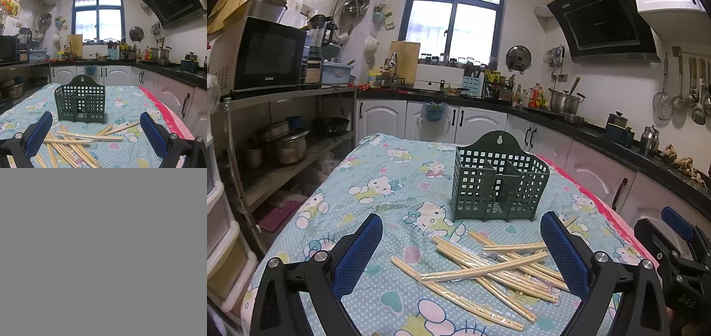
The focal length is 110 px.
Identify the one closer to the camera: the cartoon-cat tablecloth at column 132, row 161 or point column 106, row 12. the cartoon-cat tablecloth at column 132, row 161
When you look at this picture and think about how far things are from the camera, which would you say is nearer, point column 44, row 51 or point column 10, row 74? point column 10, row 74
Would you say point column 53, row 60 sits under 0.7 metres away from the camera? no
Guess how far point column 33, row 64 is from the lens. 1.10 metres
